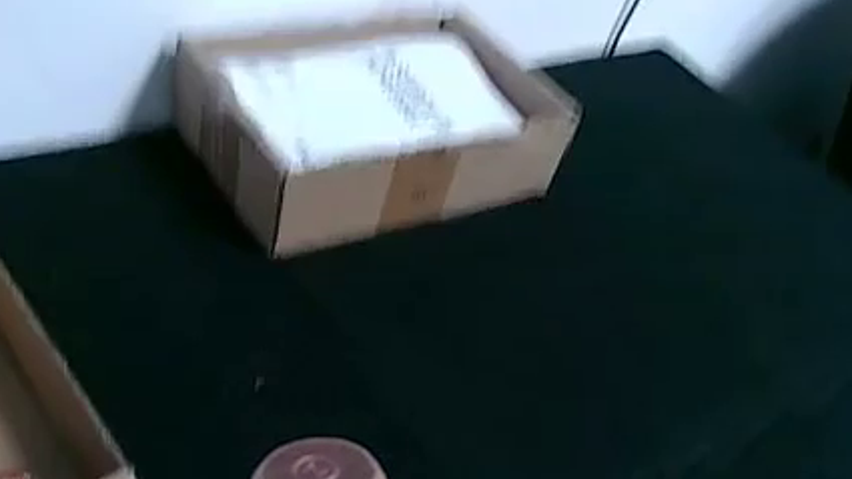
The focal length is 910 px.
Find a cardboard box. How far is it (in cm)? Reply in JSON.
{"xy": [295, 213], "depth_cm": 40.4}
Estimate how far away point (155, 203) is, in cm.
42.0
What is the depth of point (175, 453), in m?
0.335
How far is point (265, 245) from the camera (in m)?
0.415
